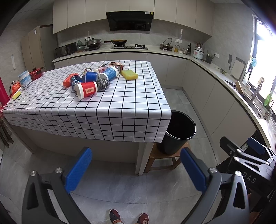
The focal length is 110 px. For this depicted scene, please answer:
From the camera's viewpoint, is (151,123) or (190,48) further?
(190,48)

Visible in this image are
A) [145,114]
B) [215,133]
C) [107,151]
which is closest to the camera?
[145,114]

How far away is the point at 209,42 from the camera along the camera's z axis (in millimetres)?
1446

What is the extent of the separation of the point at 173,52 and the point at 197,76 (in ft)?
2.561

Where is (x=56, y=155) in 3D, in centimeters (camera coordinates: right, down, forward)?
(-102.5, 49.6, 103.2)

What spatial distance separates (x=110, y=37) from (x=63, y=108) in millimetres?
2335

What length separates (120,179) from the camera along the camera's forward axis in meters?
0.934

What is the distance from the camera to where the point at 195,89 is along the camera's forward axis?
63.00 inches

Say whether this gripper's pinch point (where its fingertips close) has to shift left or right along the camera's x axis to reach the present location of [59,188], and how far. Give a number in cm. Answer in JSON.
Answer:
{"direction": "left", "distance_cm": 5.2}

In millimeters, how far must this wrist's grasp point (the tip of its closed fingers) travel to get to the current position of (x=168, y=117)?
265

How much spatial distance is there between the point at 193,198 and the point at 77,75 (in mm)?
1447

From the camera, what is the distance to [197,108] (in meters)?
1.604

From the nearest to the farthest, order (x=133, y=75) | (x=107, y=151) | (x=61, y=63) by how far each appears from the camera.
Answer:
(x=133, y=75)
(x=107, y=151)
(x=61, y=63)

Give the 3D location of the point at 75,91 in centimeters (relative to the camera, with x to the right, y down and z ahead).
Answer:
(-26.8, -11.9, 41.6)

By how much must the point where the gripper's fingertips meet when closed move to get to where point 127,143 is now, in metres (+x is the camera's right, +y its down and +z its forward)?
(-0.056, 0.163, 0.649)

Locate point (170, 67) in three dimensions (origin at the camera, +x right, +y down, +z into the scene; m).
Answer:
(0.724, -1.002, 1.831)

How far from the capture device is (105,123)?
0.386 m

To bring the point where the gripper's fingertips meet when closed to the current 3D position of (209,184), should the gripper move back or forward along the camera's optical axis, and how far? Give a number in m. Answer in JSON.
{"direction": "back", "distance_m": 0.078}

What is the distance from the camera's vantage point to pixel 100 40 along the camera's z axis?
1739mm

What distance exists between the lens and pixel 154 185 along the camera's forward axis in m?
0.893

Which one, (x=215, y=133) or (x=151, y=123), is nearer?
(x=151, y=123)

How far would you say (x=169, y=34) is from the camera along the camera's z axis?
1733 mm

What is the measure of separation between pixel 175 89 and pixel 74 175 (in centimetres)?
242.9

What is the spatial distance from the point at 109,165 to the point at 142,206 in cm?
56.5

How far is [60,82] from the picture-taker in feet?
1.758

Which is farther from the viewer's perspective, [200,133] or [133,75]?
[200,133]

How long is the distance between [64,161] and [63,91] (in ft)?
3.244
